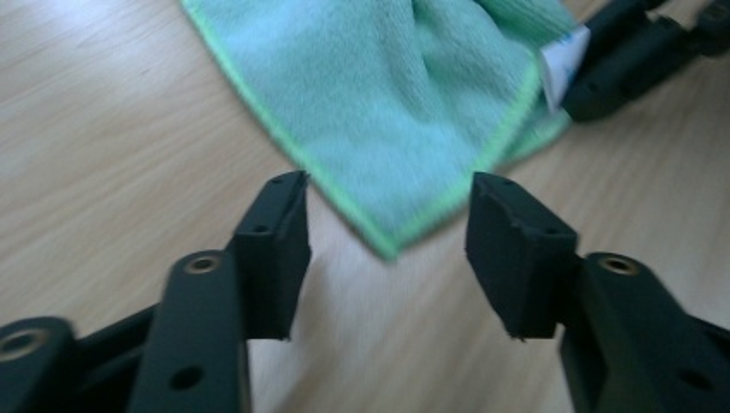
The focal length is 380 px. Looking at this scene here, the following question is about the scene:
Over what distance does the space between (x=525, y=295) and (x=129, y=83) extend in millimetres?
177

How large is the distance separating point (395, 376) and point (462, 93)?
11.3 cm

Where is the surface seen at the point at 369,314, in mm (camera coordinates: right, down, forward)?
(1, 34, 120)

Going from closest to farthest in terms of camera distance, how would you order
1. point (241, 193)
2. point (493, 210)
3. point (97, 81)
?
point (493, 210)
point (241, 193)
point (97, 81)

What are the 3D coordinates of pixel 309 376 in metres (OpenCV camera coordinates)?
(-0.017, 0.050, 0.111)

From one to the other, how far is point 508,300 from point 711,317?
9.3cm

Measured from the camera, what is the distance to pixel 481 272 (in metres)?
0.10

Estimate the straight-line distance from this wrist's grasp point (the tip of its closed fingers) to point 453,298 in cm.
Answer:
3.6

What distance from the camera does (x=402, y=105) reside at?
15.5 centimetres

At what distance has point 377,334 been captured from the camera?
0.383 ft

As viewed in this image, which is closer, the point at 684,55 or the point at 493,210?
the point at 493,210

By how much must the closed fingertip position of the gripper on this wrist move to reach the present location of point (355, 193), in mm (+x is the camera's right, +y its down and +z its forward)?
(-13, -7, 28)

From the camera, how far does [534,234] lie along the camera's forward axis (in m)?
0.07

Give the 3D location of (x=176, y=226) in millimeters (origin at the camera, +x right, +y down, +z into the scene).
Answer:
(-67, 7, 132)

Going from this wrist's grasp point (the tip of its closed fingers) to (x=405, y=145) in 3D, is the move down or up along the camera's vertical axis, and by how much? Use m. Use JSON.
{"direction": "up", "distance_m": 0.026}

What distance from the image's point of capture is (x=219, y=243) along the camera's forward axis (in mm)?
129

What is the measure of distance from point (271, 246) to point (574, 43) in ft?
0.46

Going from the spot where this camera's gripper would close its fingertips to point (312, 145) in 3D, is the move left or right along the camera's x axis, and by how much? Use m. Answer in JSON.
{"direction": "left", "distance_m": 0.031}

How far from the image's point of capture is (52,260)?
0.12 m

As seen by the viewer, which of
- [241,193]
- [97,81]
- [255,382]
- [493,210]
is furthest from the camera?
[97,81]

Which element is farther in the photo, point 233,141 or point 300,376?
point 233,141

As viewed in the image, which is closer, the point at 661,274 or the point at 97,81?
the point at 661,274

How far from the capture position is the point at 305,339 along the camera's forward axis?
0.12 metres

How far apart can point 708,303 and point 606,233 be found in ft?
0.12

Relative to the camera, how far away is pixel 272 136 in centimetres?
15.1

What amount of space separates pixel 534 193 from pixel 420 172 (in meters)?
0.04

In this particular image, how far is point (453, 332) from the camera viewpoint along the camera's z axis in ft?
0.39
